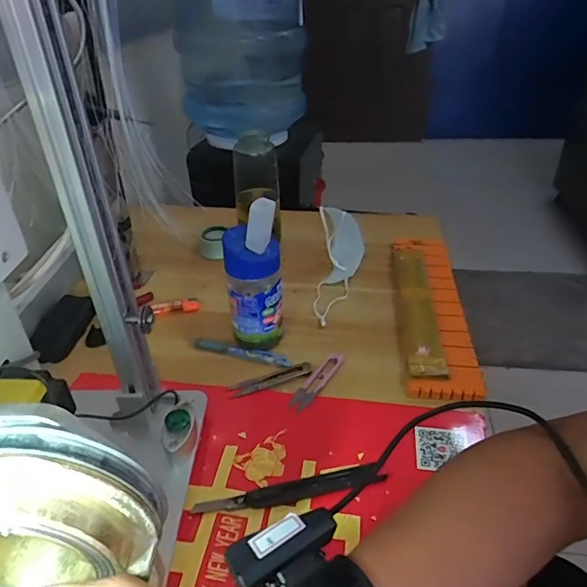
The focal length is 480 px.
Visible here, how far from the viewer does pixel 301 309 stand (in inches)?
27.02

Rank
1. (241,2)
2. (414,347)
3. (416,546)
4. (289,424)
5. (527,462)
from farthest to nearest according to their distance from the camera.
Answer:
(241,2)
(414,347)
(289,424)
(527,462)
(416,546)

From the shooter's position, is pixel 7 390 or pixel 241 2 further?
pixel 241 2

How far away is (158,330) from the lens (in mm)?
633

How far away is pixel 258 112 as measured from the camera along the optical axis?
3.249 ft

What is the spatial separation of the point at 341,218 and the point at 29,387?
51.2 cm

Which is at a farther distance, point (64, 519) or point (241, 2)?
point (241, 2)

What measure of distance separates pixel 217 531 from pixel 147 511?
0.179 metres

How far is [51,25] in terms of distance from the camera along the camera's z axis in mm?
301

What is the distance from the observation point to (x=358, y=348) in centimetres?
60.6

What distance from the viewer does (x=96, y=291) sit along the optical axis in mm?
393

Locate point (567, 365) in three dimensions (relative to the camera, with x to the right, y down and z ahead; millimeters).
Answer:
(870, 230, 1512)

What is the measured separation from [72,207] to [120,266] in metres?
0.071

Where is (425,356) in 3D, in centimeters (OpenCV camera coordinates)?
(15.4, 7.4, 55.4)

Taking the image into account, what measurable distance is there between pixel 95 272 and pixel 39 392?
100 millimetres

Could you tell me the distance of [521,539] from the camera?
0.980 ft

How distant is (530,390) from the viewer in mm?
1473

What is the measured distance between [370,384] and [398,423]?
62 millimetres

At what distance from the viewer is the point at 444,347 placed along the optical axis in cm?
57.8

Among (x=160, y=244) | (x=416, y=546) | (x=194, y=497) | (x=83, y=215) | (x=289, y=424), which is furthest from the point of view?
(x=160, y=244)

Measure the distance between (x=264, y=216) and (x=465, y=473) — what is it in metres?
0.319

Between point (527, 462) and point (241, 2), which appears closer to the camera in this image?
point (527, 462)

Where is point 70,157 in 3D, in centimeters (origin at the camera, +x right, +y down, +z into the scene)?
(-15.4, -9.4, 33.0)
